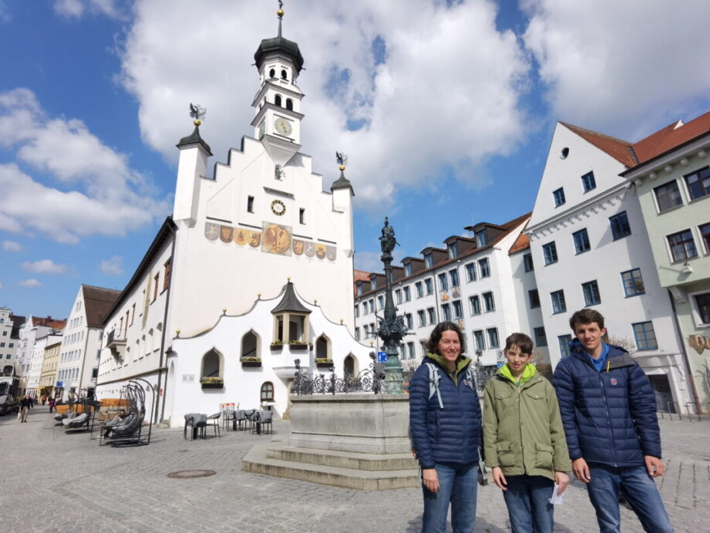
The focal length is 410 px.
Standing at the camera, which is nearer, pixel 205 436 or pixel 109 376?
pixel 205 436

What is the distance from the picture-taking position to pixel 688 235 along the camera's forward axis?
20.4 m

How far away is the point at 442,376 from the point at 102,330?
70.9 metres

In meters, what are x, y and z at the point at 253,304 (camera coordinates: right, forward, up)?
(-6.68, 26.75, -2.47)

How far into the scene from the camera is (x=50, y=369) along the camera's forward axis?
76669mm

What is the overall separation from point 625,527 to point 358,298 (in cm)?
4596

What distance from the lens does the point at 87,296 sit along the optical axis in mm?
66504

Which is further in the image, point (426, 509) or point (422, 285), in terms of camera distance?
point (422, 285)

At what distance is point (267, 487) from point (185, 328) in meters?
19.9

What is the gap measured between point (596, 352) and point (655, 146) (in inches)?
1084

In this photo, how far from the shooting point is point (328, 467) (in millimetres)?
8056

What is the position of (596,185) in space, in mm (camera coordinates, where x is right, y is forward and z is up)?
(14764, 25936, 4967)

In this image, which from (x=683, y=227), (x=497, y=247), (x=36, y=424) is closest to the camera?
(x=683, y=227)

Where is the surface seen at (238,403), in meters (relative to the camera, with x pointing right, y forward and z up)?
(-6.74, 23.57, -7.91)

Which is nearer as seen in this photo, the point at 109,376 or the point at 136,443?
the point at 136,443

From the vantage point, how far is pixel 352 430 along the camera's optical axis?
8551 mm

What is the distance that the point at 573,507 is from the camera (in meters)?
6.05

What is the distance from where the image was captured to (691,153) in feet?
66.3

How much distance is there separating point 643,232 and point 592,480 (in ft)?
78.7

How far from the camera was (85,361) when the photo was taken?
60.1 m

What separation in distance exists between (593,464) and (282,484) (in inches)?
232

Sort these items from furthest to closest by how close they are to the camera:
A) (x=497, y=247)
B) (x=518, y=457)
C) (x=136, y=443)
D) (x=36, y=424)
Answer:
(x=497, y=247) > (x=36, y=424) > (x=136, y=443) > (x=518, y=457)

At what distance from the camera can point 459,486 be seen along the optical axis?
11.7 ft
